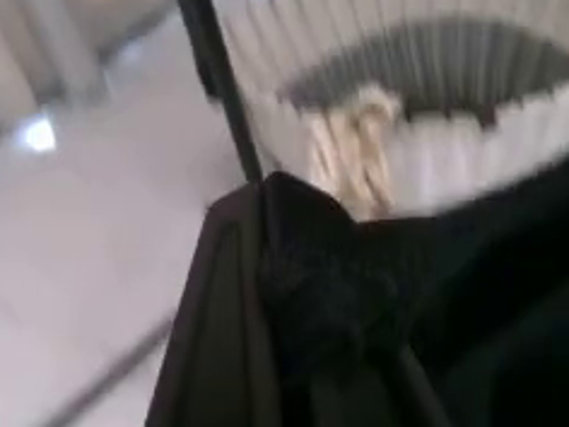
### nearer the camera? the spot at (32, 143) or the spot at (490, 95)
the spot at (490, 95)

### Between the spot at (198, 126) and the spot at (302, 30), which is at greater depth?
the spot at (198, 126)

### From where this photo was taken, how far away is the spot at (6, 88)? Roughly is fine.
156 cm

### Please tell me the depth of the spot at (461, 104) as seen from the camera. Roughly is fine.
127 cm

